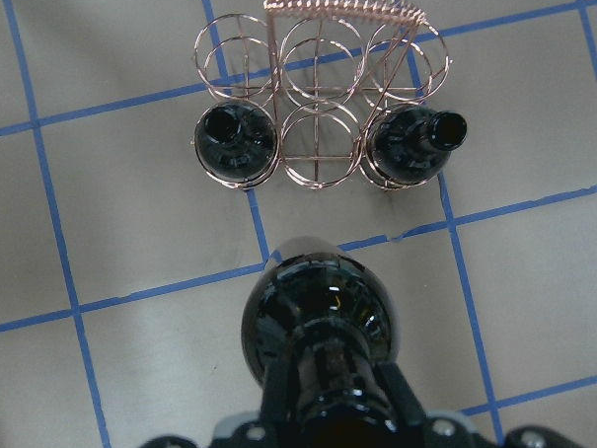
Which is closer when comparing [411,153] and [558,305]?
[411,153]

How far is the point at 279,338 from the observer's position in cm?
18.8

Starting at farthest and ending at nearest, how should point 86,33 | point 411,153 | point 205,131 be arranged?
1. point 86,33
2. point 411,153
3. point 205,131

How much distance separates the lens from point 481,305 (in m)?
0.574

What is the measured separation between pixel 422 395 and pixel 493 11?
495mm

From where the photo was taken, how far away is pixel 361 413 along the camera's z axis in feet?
0.367

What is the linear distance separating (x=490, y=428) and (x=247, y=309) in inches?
19.79

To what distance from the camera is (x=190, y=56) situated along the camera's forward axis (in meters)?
0.568

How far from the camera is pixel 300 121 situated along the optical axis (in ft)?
1.865

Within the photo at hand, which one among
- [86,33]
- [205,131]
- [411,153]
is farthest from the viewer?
[86,33]

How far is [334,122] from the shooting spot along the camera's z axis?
569 mm

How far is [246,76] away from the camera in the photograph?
0.567 meters

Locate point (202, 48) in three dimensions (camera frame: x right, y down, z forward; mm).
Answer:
(-119, -219, 568)

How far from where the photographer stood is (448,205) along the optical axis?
1.881 feet

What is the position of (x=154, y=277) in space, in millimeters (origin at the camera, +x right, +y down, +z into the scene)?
(-178, 67, 567)

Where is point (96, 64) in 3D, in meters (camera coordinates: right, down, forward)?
(-0.251, -0.198, 0.565)

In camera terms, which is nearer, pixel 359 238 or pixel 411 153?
pixel 411 153

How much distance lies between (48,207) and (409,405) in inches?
22.04

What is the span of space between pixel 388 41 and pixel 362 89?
69 millimetres

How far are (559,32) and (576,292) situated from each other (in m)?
0.334

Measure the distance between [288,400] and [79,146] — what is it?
531 mm

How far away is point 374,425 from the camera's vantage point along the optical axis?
11.2 centimetres
